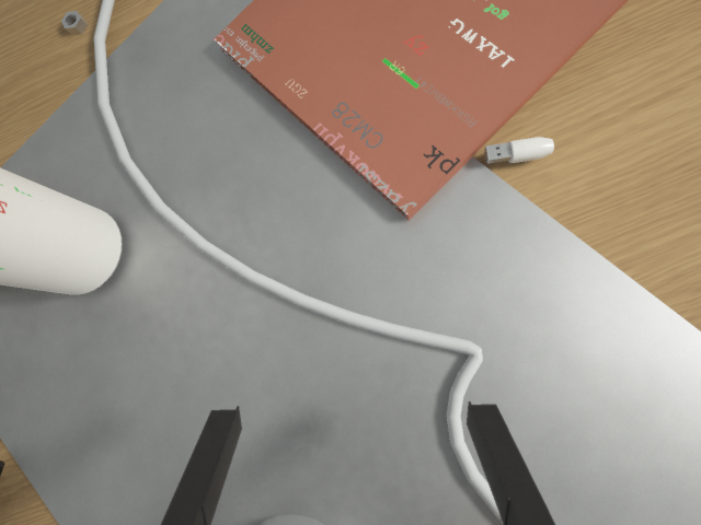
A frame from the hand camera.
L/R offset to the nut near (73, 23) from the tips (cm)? Around 18.6 cm to the left.
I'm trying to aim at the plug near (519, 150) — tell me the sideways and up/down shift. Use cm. 8.5 cm to the right and 8.1 cm up should do it.
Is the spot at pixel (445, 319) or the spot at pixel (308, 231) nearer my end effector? The spot at pixel (445, 319).
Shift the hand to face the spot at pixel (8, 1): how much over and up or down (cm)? Shift it 24.8 cm to the left and 17.2 cm up.
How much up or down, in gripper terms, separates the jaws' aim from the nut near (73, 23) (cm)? Go 15.4 cm up.
